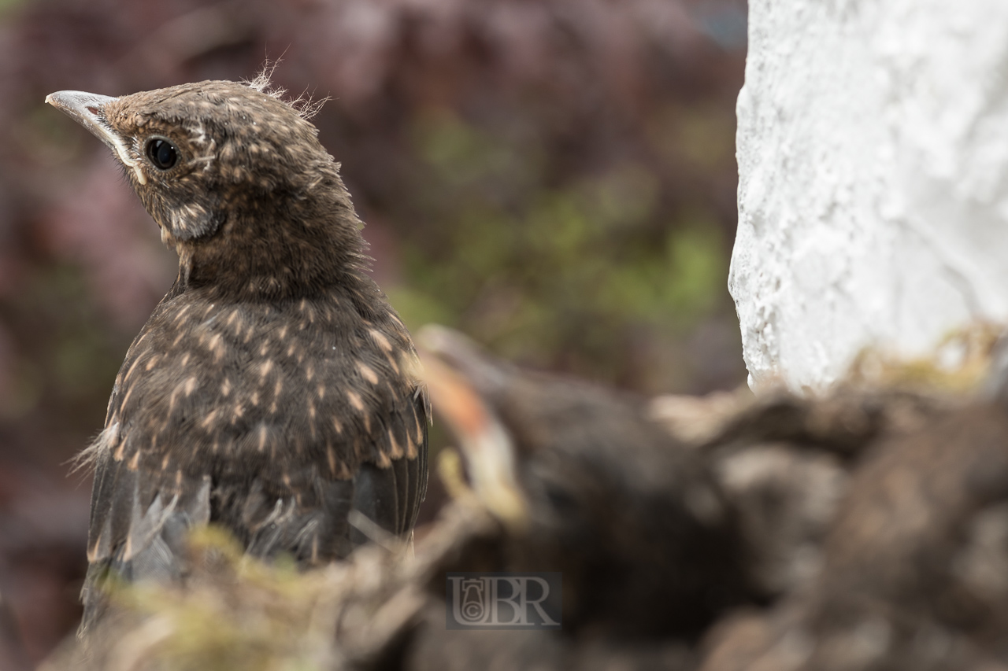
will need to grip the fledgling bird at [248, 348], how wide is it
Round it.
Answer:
Measured across, the fledgling bird at [248, 348] comes to 6 centimeters.
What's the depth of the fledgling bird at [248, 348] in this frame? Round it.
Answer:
Seen from the camera, the fledgling bird at [248, 348] lies at a depth of 31 centimeters.
